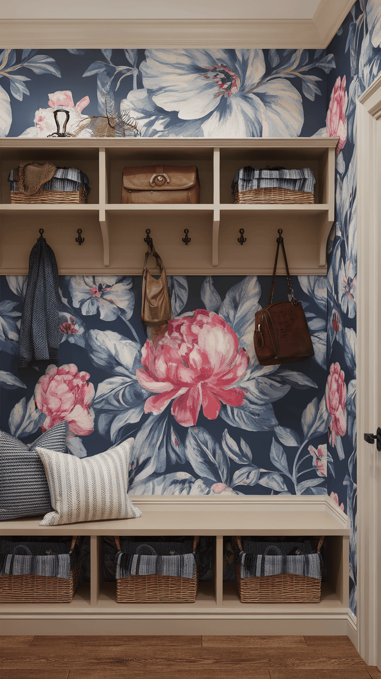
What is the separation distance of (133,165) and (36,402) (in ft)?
4.19

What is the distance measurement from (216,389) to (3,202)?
142 centimetres

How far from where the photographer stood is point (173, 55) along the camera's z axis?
2.46 meters

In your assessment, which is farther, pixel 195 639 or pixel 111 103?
pixel 111 103

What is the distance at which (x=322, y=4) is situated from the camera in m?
2.20

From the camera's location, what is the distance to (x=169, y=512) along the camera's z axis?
7.86 feet

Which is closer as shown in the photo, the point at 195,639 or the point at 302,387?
the point at 195,639

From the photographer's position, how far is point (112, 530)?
6.90ft

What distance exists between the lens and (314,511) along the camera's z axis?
7.99ft

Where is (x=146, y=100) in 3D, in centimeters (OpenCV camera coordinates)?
(-22, -119, 246)

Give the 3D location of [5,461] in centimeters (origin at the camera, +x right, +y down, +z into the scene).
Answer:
(-82, 54, 219)

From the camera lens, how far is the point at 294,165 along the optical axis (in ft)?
8.11

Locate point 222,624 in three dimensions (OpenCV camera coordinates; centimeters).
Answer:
(14, 123, 213)

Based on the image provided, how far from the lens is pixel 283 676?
1.84 meters

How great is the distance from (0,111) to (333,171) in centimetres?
166

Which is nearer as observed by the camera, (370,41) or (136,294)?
(370,41)

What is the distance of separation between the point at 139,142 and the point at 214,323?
3.02ft

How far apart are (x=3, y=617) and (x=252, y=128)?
254 cm

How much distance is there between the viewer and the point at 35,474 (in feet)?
7.23

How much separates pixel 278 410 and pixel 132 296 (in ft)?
3.05

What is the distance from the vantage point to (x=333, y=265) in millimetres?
2367
